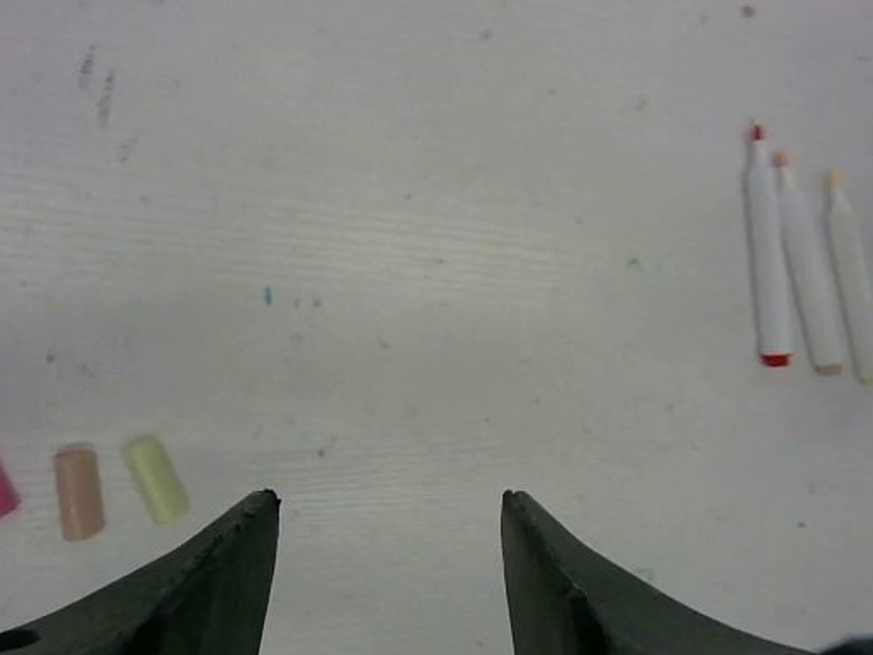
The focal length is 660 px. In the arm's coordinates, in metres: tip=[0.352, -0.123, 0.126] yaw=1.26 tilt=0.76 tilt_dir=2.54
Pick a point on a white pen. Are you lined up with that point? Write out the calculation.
White pen: at (814, 285)
Where the gripper would land if it went straight down: (331, 417)
Error right in the picture ≈ 0.231 m
Error up in the picture ≈ 0.056 m
Picture right, in the arm's axes = (cos(yaw), sin(yaw)) = (cos(1.26), sin(1.26)) = (0.306, 0.952)
Picture up, in the arm's axes = (-sin(yaw), cos(yaw)) = (-0.952, 0.306)
Move = error right × picture right + error up × picture up = 0.231 × (0.306, 0.952) + 0.056 × (-0.952, 0.306) = (0.017, 0.237) m
Target = tip + move = (0.352, -0.123) + (0.017, 0.237) = (0.369, 0.114) m
Length of the move = √(0.017² + 0.237²) = 0.238 m
Lined up (within 0.02 m)? 0.238 ≥ 0.02, so no
